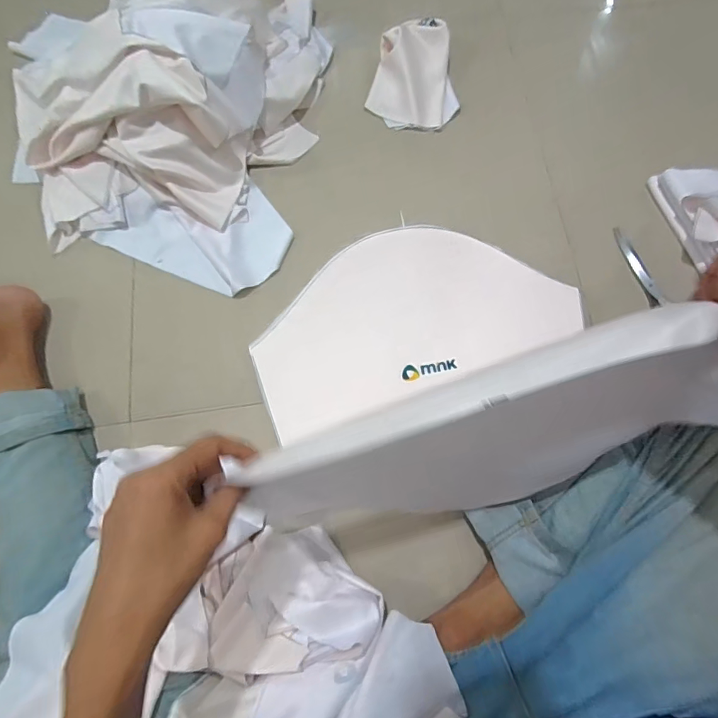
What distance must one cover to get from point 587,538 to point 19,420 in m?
0.607

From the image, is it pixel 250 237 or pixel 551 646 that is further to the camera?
pixel 250 237

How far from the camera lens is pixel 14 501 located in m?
0.488

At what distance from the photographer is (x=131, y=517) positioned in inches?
10.50

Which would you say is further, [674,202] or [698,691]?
[674,202]

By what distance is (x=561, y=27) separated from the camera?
71.6cm

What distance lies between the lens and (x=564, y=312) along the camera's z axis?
0.556 metres

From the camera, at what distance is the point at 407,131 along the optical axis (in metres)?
0.688

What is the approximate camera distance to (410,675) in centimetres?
38.8

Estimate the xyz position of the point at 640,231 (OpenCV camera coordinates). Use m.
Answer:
(0.409, -0.184, 0.620)

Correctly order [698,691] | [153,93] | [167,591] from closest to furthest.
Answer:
[167,591] → [698,691] → [153,93]

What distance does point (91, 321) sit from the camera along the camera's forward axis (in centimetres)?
62.4

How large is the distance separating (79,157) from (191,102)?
0.195 m

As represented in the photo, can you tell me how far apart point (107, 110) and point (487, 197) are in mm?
508

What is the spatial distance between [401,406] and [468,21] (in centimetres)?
70.0

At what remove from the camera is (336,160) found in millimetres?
686

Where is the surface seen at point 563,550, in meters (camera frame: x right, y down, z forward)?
(0.207, 0.193, 0.436)

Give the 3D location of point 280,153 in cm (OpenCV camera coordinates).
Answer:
(-11.3, -30.4, 68.8)

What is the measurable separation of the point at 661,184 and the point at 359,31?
1.791ft

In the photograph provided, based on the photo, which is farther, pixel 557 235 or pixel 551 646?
pixel 557 235

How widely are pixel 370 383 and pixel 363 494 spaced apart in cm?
17.9

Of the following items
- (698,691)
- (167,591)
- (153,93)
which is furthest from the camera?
(153,93)

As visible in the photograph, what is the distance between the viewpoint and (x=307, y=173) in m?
0.681
